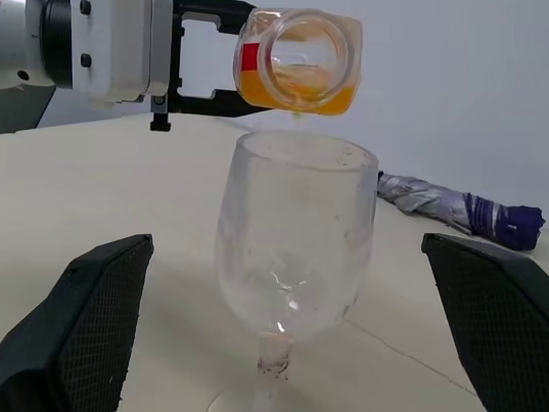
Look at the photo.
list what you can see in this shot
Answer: A robot gripper holding a clear jar of orange liquid, a stemmed glass, a bundle in silver and purple wrapping, a white table and two black gripper fingers at the edges.
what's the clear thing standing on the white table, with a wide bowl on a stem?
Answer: It's a clear stemmed glass, like a wine glass.
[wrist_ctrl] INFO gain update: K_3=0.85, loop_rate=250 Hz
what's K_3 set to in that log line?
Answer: K_3 is set to 0.85.
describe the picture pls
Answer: A robot gripper tips a clear jar of orange liquid over an empty stemmed glass on a white table, seen between two black gripper fingers.
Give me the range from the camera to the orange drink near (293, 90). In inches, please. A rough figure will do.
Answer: 7
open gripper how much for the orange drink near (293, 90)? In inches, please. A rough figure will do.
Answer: 2
